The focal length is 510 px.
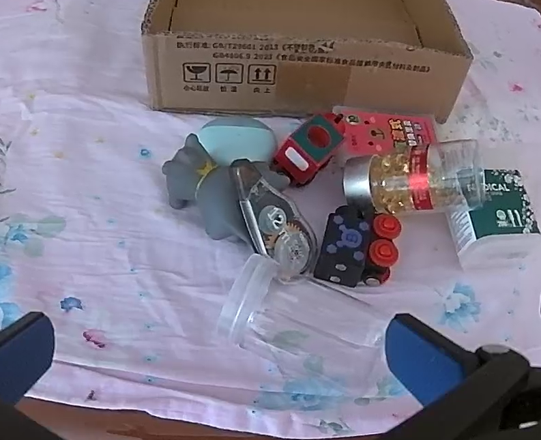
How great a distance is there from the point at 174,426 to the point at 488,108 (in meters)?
0.387

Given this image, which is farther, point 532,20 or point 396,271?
point 532,20

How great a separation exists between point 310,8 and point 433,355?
443 mm

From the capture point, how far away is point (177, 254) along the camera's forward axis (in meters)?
0.325

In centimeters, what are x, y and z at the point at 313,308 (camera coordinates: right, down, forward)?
(2.7, 5.5, 31.5)

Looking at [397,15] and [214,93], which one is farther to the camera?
[397,15]

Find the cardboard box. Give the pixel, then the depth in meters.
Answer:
(304, 73), 0.366 meters

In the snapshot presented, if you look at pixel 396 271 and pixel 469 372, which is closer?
pixel 469 372

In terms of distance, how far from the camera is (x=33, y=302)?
28.8 cm

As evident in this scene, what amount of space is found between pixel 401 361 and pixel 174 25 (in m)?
0.393

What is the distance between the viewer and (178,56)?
0.347m

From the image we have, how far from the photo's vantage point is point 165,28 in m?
0.404

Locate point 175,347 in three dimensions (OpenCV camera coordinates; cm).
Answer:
(-5.5, 7.5, 28.9)

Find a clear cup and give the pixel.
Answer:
[267,302]

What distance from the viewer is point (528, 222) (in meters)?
0.324

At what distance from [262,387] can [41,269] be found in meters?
0.158

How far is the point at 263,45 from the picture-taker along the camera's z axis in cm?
34.3

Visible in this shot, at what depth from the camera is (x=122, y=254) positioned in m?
0.319

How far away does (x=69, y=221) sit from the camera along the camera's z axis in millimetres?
326
